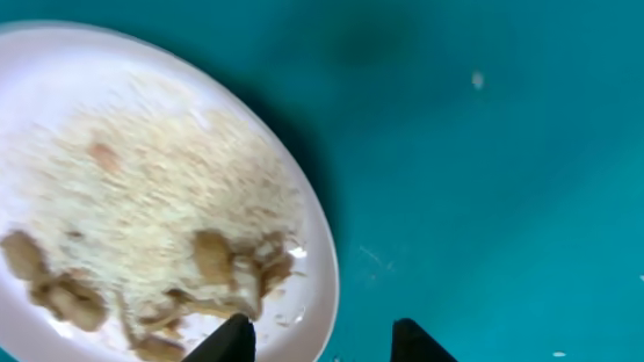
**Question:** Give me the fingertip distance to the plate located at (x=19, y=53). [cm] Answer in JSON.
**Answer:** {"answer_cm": 13.6}

